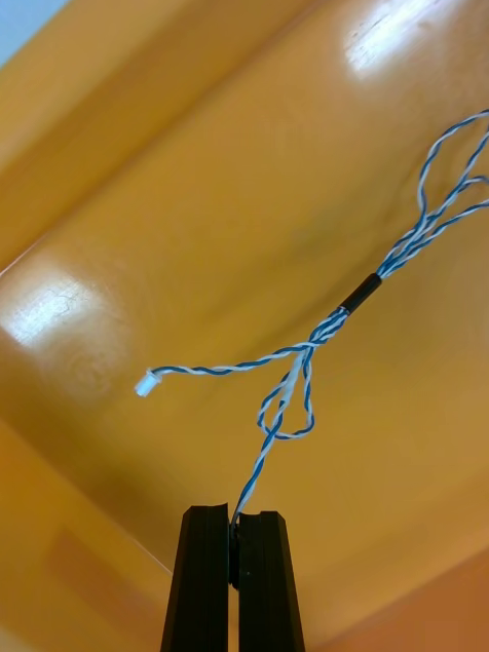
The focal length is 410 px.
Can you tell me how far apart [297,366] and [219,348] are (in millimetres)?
36

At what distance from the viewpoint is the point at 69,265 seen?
0.532 ft

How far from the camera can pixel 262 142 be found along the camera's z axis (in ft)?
0.501

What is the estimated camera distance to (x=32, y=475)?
0.585 ft

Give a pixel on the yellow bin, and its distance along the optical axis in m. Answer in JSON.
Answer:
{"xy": [152, 202], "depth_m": 0.157}

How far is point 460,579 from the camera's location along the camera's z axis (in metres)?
0.220

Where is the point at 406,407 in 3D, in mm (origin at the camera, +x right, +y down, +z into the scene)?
(76, 38, 191)

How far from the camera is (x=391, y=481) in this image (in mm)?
204

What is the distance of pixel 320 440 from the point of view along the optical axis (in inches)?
7.63

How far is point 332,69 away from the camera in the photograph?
0.147 metres

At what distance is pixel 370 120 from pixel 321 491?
0.552ft

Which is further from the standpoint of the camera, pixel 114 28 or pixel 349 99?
pixel 349 99

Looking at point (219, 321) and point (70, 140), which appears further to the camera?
point (219, 321)

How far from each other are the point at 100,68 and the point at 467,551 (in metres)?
0.272

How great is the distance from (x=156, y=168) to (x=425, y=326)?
0.131 m

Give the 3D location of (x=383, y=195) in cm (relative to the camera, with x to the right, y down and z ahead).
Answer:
(5.5, -5.2, 16.1)

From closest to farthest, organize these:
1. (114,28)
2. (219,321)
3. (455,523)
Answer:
(114,28), (219,321), (455,523)

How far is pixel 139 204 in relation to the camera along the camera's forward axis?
157 mm
